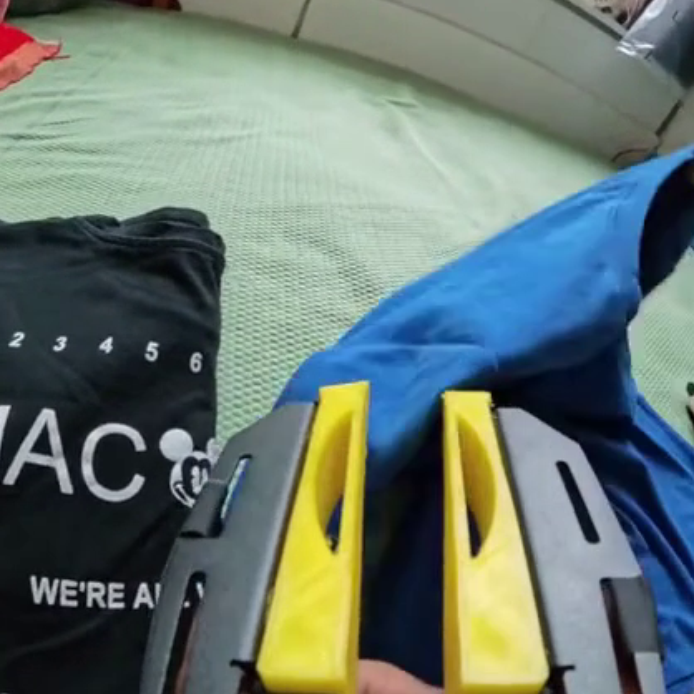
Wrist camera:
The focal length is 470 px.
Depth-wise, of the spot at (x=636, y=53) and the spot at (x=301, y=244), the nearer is the spot at (x=301, y=244).
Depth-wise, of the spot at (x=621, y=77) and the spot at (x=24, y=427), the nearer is the spot at (x=24, y=427).
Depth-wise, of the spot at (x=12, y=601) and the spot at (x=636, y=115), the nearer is the spot at (x=12, y=601).
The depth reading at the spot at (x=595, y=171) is 1.45 m.
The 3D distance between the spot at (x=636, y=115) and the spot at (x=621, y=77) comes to 0.19 m.
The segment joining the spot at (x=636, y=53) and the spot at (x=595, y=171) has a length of 0.45 m.
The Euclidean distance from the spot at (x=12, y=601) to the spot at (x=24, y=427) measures 0.10 m.
